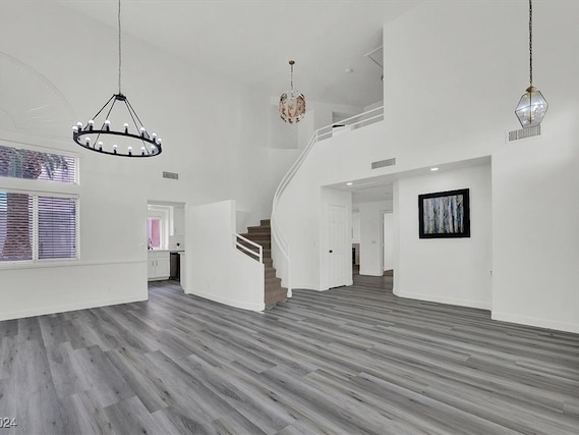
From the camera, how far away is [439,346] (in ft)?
13.0

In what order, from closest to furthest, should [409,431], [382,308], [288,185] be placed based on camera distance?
[409,431]
[382,308]
[288,185]

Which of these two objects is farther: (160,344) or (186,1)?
(186,1)

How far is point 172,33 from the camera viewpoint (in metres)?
7.16

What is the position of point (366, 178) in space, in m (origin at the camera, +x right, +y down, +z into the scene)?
(1.86, -0.94, 7.16)

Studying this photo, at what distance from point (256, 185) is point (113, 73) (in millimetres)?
4831

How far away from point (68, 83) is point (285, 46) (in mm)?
5167

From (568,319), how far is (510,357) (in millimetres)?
1835

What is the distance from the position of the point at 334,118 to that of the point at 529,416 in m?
10.7

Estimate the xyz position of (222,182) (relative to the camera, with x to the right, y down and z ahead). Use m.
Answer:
(-2.02, -1.04, 8.84)

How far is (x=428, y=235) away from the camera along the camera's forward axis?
6.79m

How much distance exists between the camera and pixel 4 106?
18.1 ft

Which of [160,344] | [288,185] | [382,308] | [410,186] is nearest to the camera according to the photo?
[160,344]

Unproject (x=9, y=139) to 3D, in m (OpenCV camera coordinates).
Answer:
(-5.33, -1.49, 5.53)

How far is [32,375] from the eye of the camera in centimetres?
323

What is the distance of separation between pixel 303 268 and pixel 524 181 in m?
5.29

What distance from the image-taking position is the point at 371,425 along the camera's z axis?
2.34m

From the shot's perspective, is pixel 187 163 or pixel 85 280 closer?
pixel 85 280

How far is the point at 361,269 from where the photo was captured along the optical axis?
11461 mm

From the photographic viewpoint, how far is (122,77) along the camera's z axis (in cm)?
706

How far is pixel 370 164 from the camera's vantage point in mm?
6957

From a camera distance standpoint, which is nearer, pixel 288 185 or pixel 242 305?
pixel 242 305

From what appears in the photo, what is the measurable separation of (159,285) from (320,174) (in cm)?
606
